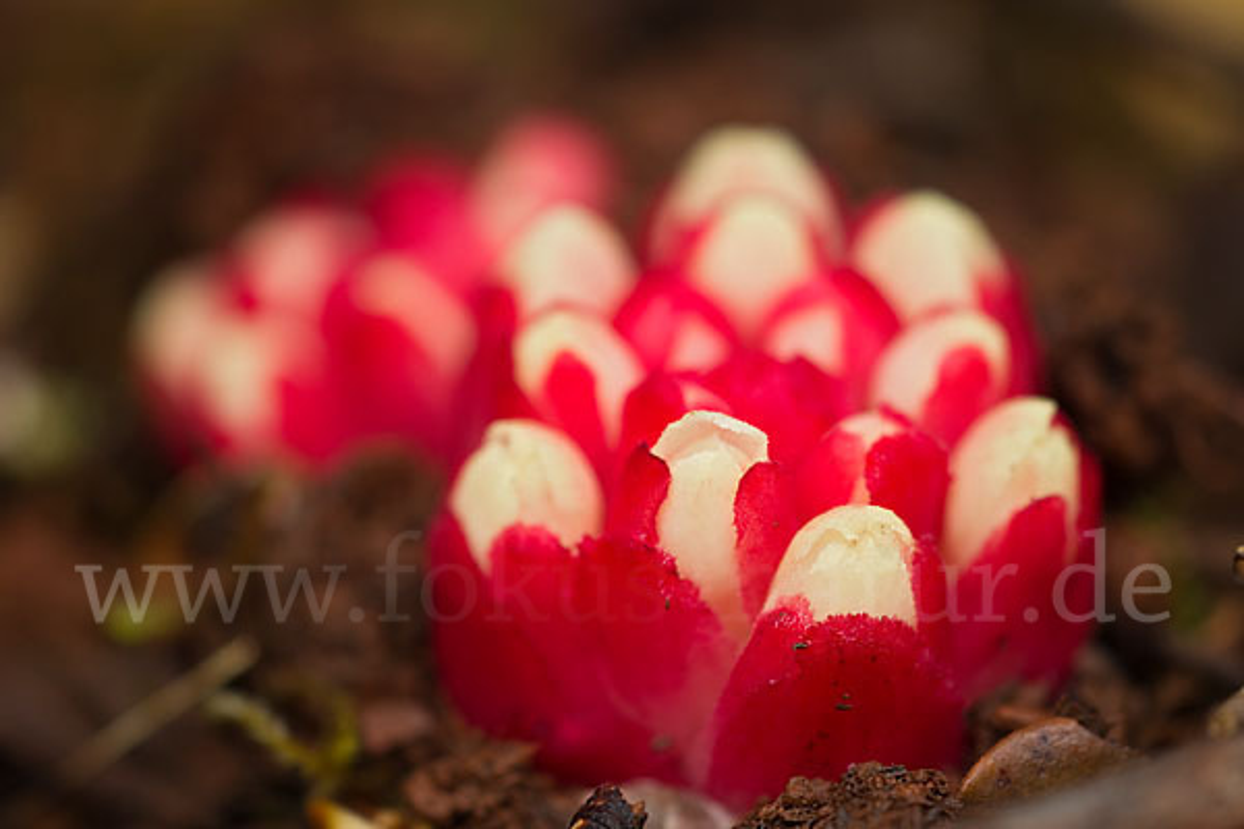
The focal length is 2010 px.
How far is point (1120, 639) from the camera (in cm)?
12.0
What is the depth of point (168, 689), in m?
0.127
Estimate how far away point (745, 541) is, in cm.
10.3
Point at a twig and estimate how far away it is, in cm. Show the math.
Location: (156, 711)
Edges: (61, 778), (253, 643)
Size in pixels = √((253 - 61)² + (778 - 643)²) = 235 px
Physical size ≈ 1.5 cm
Depth = focal length × physical size / size in pixels = 2010 × 1.5 / 235 = 12.8 cm
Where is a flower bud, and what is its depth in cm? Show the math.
Location: (836, 662)
Edges: (743, 803), (902, 523)
Size in pixels = √((902 - 743)² + (803 - 523)²) = 322 px
Physical size ≈ 1.6 cm
Depth = focal length × physical size / size in pixels = 2010 × 1.6 / 322 = 10.0 cm
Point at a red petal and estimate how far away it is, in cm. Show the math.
Location: (529, 655)
Edges: (442, 525), (612, 778)
Size in pixels = √((612 - 442)² + (778 - 525)²) = 305 px
Physical size ≈ 1.6 cm
Depth = focal length × physical size / size in pixels = 2010 × 1.6 / 305 = 10.5 cm
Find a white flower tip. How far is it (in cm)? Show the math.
Location: (708, 502)
Edges: (705, 411), (728, 629)
Size in pixels = √((728 - 705)² + (629 - 411)²) = 219 px
Physical size ≈ 1.1 cm
Depth = focal length × physical size / size in pixels = 2010 × 1.1 / 219 = 10.1 cm
